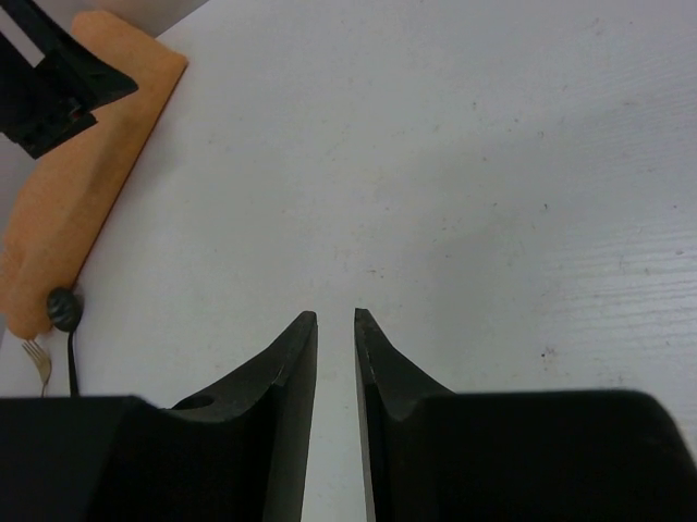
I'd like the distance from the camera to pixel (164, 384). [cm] ~37.5 cm
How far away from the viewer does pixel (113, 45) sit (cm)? ~52.7 cm
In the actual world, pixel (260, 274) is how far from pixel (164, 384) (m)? ~0.138 m
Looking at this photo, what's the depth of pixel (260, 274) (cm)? ~34.1 cm
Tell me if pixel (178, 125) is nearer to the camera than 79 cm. yep
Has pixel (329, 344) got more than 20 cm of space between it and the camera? yep
